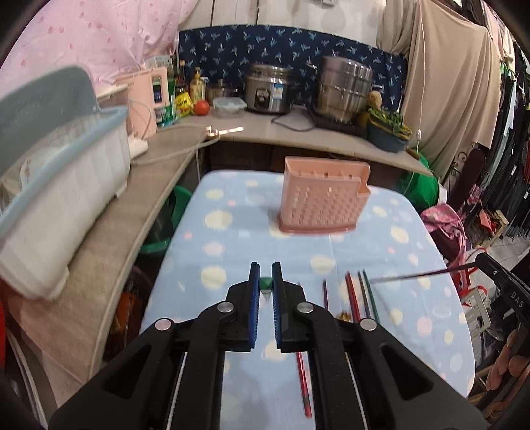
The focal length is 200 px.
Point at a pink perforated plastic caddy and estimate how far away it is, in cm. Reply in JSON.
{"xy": [324, 194], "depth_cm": 36.2}
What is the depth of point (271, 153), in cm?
86.1
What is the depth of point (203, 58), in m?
0.925
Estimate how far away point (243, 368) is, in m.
0.227
